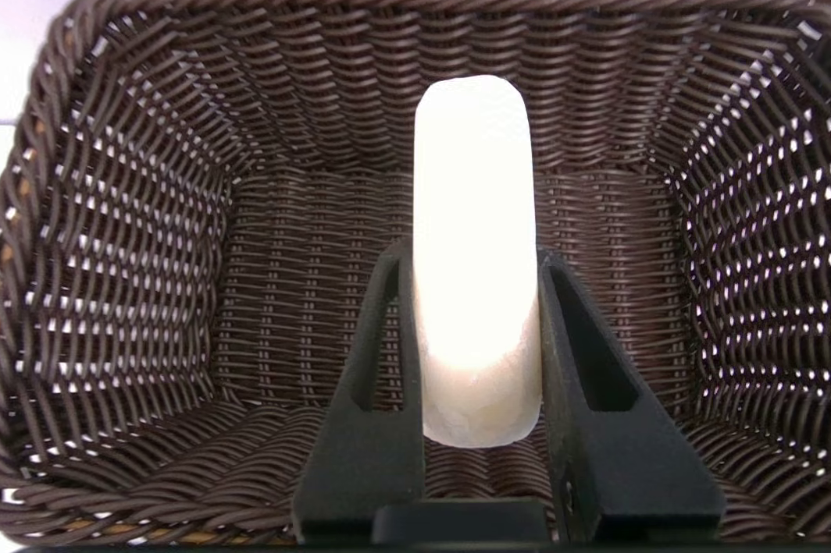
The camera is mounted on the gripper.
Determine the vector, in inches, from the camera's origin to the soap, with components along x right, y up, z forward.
(0.5, 1.2, 6.1)
